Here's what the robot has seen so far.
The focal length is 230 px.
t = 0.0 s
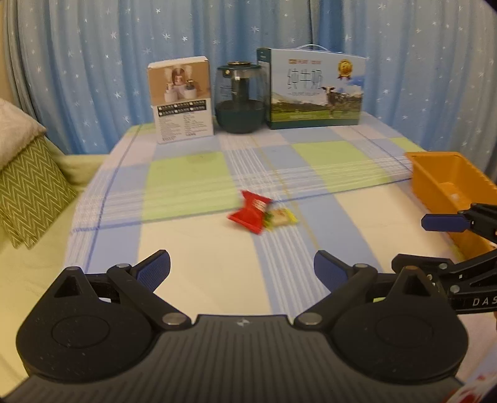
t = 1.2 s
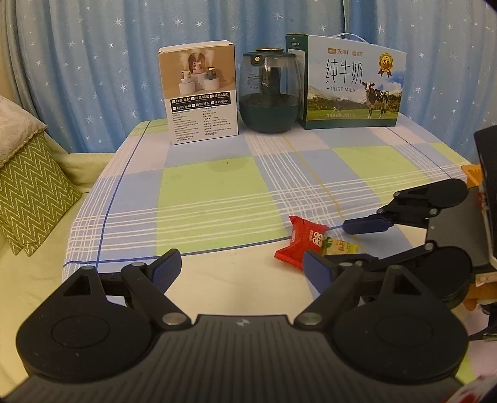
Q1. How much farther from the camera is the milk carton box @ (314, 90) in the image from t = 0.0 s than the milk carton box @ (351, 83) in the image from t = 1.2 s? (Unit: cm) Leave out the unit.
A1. 10.1

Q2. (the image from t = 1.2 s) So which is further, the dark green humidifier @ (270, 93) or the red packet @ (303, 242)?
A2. dark green humidifier

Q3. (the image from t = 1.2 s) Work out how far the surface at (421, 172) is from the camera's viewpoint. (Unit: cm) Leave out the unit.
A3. 33.3

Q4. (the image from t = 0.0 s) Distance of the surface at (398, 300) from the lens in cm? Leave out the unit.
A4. 6.0

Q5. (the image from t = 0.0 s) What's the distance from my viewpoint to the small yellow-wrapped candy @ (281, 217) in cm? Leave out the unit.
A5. 30.4

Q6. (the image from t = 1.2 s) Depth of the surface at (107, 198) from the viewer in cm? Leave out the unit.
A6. 31.0

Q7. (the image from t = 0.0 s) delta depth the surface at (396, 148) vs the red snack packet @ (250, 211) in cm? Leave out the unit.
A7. 18.5

